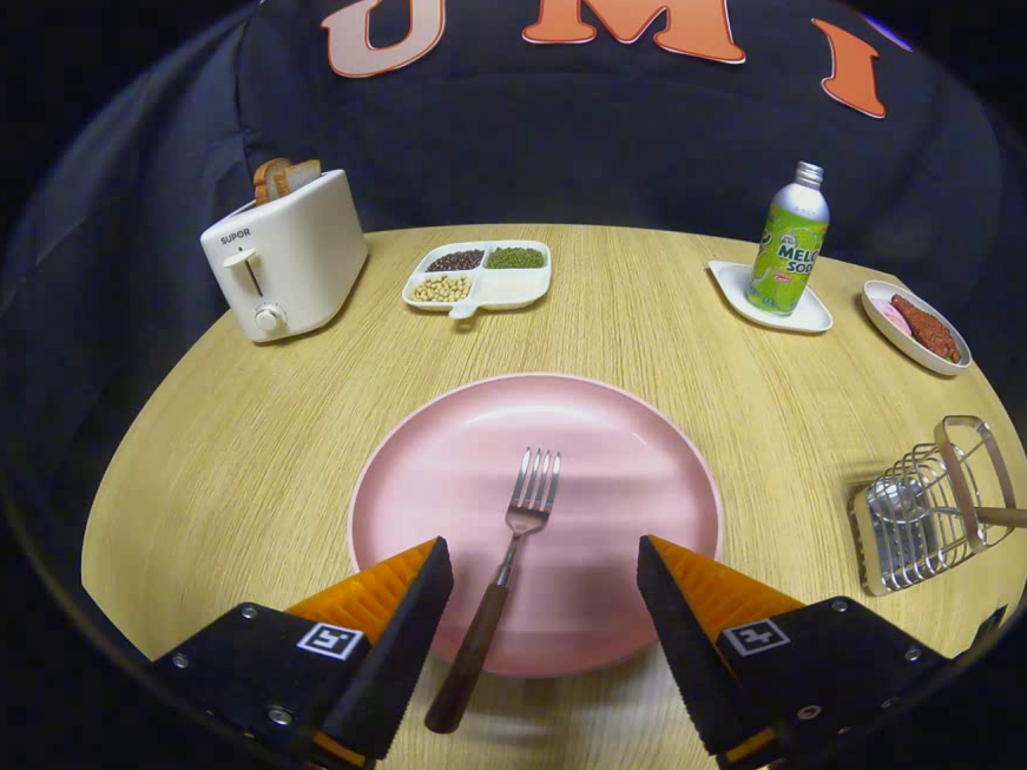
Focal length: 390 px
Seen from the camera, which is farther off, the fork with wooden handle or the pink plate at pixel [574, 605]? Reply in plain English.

The fork with wooden handle, by depth.

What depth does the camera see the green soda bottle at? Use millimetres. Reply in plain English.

It's 272 mm away.

